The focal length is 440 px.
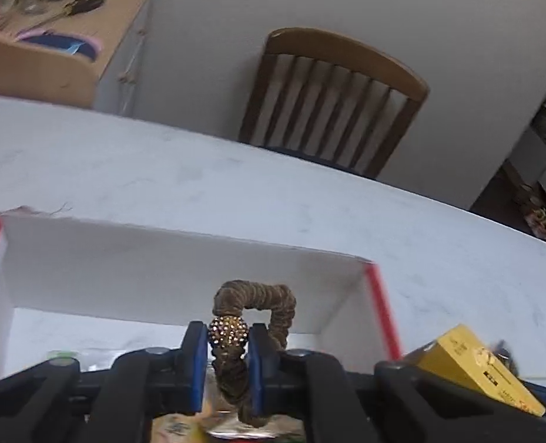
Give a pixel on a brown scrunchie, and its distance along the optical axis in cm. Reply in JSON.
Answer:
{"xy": [248, 300], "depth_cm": 16.3}

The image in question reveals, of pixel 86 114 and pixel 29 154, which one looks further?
pixel 86 114

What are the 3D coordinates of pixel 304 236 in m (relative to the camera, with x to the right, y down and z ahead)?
(0.036, 0.016, 0.492)

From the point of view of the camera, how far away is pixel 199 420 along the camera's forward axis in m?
0.261

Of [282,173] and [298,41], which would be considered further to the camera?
[298,41]

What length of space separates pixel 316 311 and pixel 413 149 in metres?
1.137

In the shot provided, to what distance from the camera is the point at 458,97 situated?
1.247 metres

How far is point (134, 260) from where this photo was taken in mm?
295

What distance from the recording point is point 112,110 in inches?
30.18

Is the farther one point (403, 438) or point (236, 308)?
point (236, 308)

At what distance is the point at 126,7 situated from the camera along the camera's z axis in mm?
759

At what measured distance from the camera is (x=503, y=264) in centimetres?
60.4

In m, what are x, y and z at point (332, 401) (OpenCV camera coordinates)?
(0.012, 0.035, 0.081)

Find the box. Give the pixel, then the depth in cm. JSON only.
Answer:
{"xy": [175, 246], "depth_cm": 29.2}

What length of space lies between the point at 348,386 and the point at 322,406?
1.1 centimetres

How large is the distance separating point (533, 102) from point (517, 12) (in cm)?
34.3

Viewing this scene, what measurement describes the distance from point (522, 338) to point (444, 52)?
91.9cm

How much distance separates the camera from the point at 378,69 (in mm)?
1046

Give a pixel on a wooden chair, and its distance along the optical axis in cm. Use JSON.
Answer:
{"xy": [328, 95], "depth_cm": 114.7}

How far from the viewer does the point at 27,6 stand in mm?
639
